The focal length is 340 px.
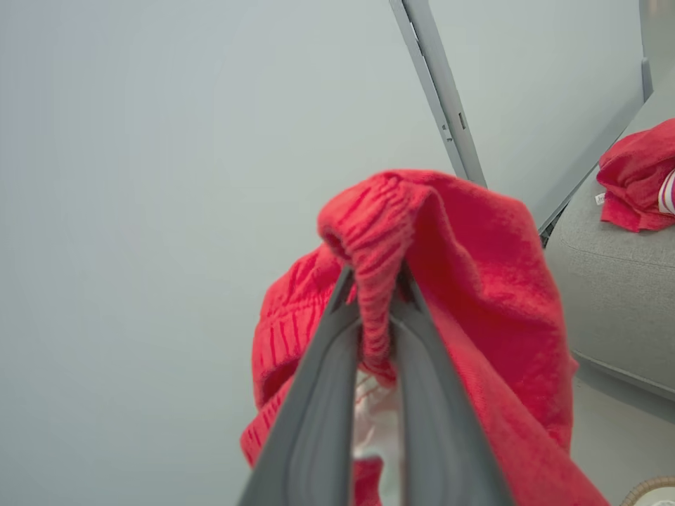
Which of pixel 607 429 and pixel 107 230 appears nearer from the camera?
pixel 107 230

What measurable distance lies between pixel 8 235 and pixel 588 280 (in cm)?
70.8

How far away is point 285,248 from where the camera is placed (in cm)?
55.1

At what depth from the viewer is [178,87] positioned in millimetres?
431

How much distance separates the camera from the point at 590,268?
0.452 meters

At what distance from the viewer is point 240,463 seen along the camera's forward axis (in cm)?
58.6

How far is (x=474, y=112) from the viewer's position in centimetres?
69.7

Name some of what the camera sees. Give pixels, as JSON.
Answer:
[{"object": "red fabric", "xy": [477, 282]}]

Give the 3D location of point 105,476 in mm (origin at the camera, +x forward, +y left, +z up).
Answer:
(469, 319, -306)

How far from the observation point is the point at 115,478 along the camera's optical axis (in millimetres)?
478

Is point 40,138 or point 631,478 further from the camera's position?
point 631,478

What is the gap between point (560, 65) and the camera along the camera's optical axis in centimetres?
81.5

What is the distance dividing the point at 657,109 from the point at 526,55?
289 millimetres

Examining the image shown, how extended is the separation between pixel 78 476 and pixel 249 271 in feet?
1.150

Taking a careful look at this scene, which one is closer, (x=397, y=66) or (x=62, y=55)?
(x=62, y=55)

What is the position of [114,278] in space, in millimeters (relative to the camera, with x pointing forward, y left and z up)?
(434, 269, -31)

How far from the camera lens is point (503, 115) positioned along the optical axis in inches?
29.14

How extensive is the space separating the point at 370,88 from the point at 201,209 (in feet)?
1.094
